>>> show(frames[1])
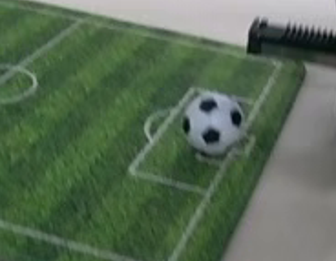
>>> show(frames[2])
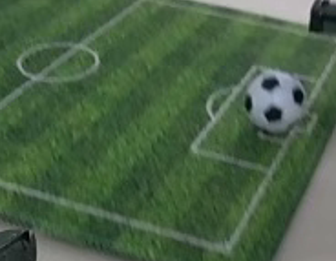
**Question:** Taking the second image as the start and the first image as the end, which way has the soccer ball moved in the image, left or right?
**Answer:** Left

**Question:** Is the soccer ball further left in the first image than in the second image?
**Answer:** Yes

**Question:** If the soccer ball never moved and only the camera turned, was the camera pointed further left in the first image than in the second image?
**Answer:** No

